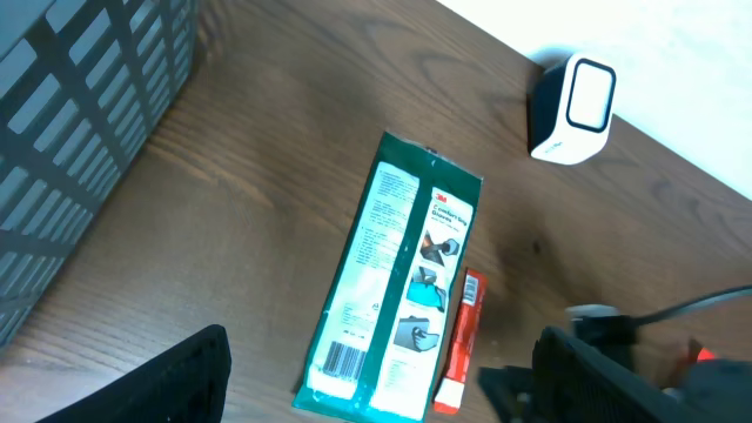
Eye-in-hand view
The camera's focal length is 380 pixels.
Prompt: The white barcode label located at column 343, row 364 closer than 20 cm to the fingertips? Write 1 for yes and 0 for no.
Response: 0

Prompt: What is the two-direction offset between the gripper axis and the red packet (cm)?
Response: 7.4 cm to the right, 28.8 cm down

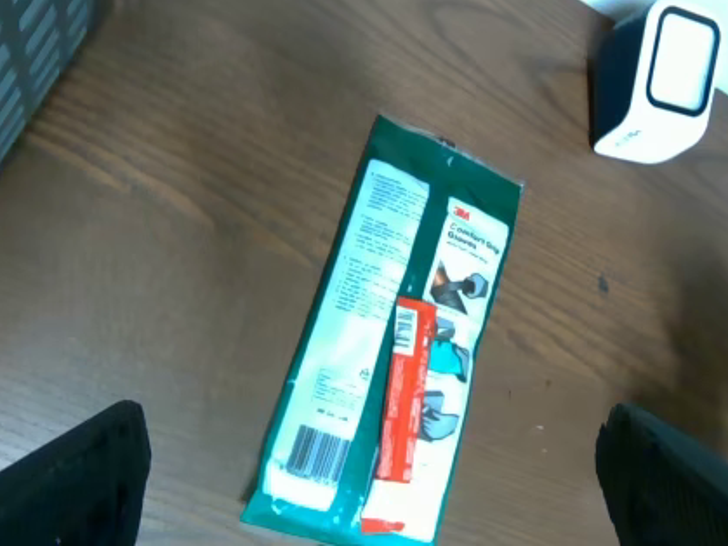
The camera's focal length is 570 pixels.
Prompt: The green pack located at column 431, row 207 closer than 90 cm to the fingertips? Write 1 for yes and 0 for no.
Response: 1

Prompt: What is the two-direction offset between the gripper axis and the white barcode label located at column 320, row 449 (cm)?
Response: 3.2 cm to the left, 21.5 cm down

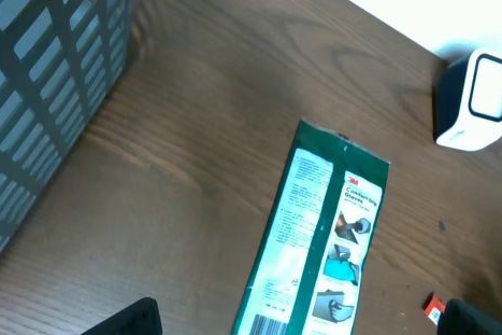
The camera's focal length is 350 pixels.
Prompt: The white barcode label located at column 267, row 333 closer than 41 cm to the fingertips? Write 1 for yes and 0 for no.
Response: 1

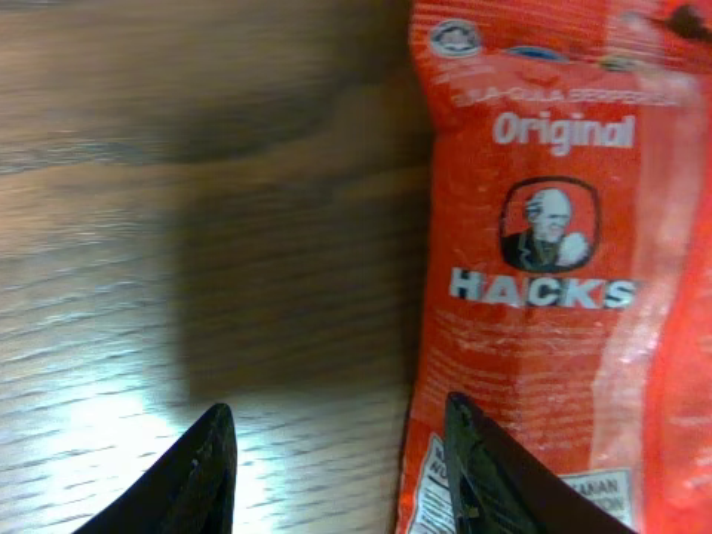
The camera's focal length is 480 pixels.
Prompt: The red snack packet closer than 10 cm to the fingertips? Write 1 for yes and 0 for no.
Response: 1

